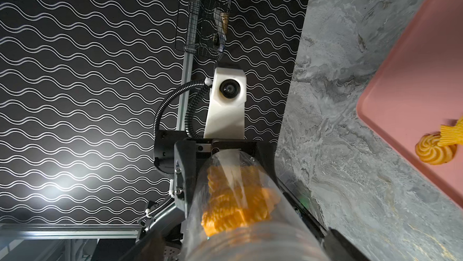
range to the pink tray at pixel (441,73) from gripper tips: 14.0 in
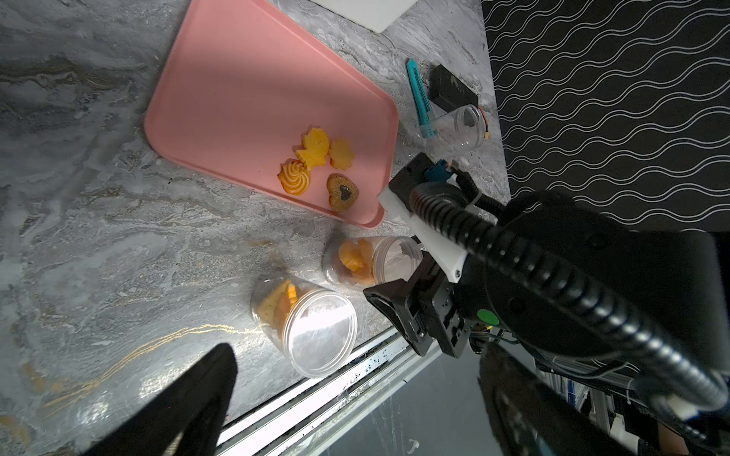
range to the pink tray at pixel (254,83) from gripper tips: 12.4 in
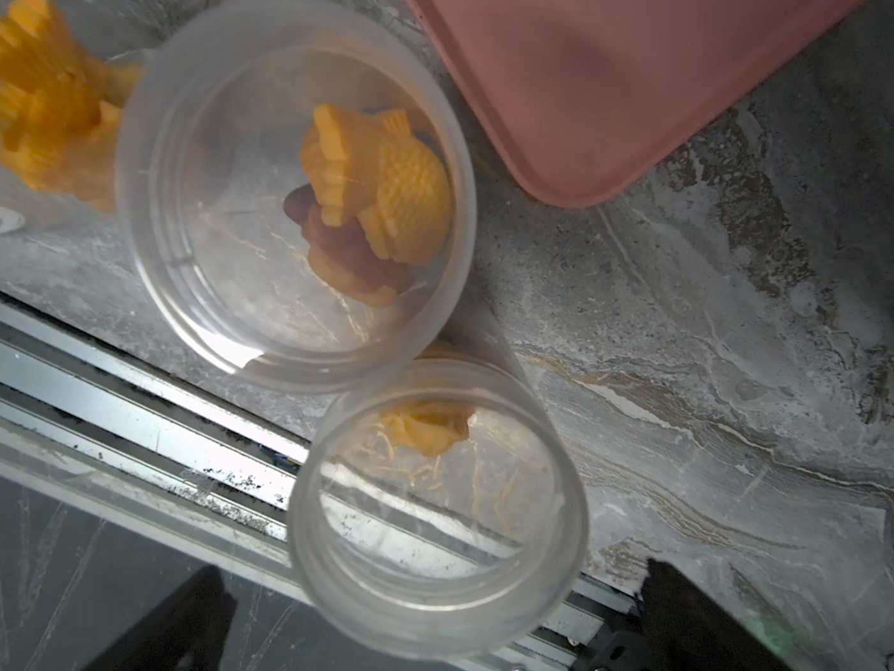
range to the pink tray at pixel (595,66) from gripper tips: 7.5 in
